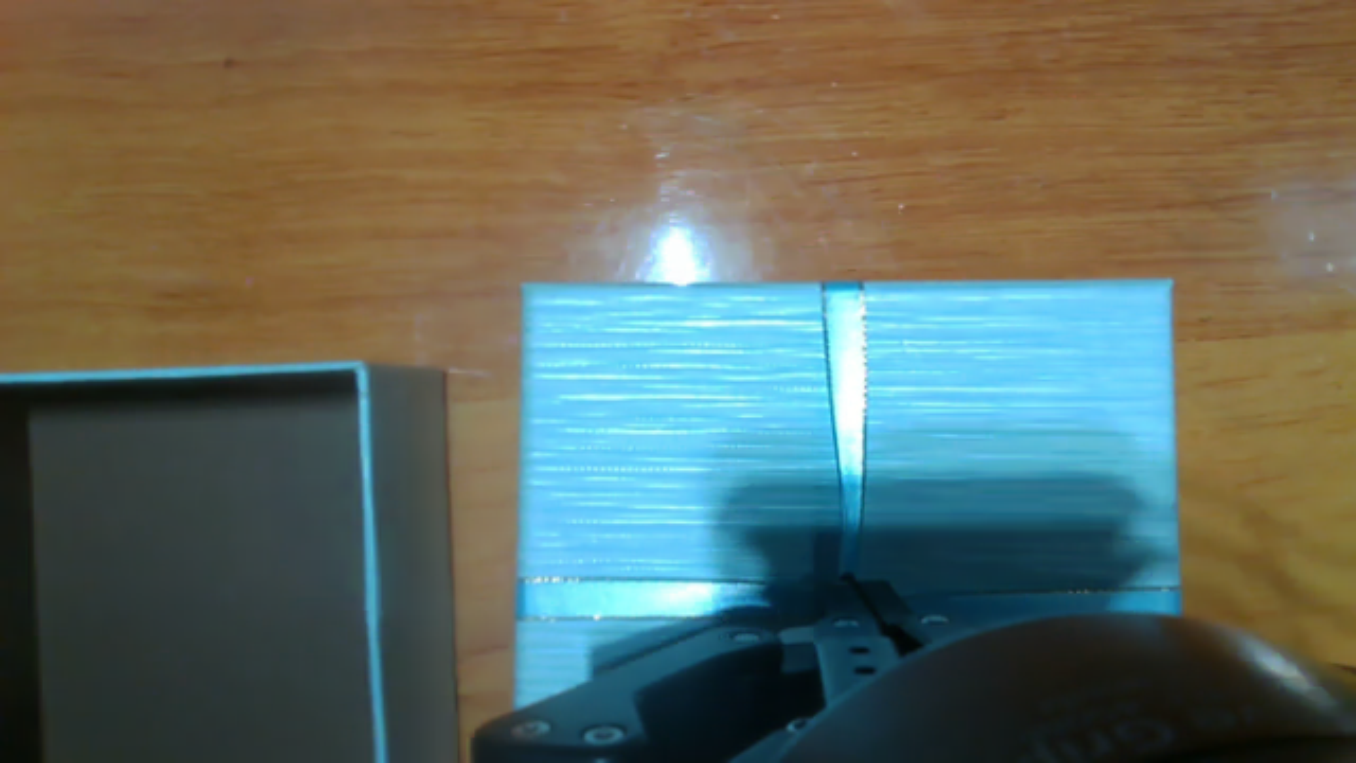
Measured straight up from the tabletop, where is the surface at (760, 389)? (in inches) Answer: 6.4 inches
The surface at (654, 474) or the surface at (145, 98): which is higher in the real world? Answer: The surface at (654, 474)
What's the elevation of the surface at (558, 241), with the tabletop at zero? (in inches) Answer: 0.0 inches
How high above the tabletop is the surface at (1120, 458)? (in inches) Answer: 6.4 inches
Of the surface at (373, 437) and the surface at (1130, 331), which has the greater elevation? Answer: The surface at (1130, 331)
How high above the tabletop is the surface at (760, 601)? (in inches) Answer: 6.4 inches
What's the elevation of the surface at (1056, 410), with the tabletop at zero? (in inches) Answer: 6.4 inches
